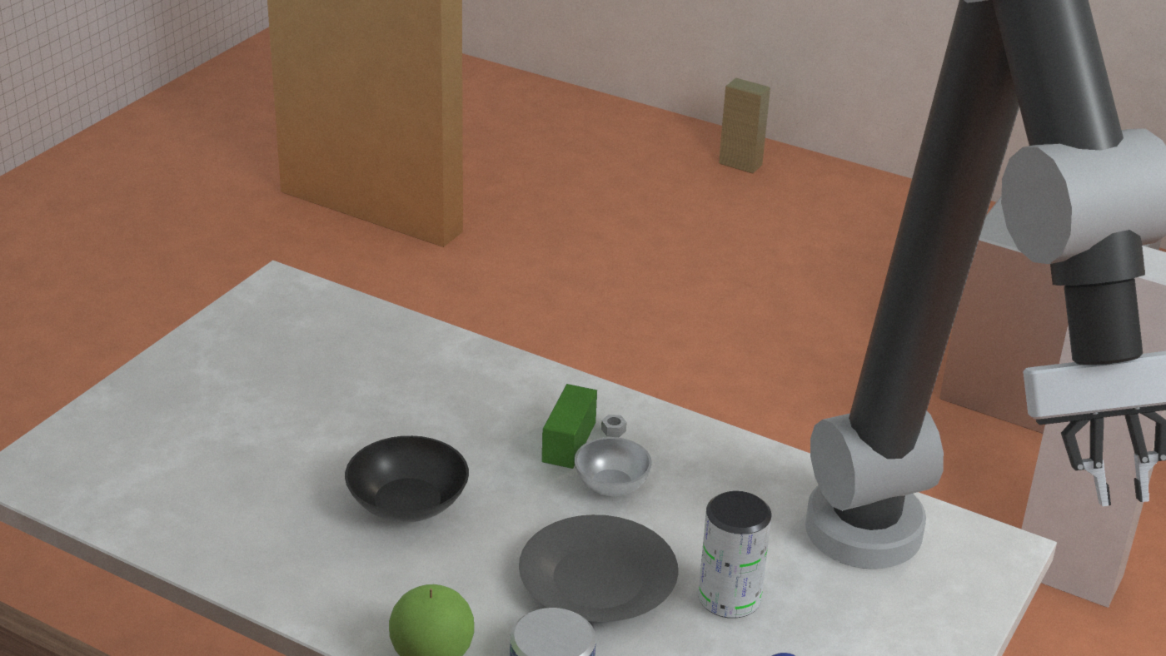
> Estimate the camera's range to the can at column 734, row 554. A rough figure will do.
1.7 meters
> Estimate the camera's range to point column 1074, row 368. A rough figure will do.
1.4 meters
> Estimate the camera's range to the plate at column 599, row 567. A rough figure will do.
1.9 meters
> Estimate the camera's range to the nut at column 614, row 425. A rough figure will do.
2.0 meters
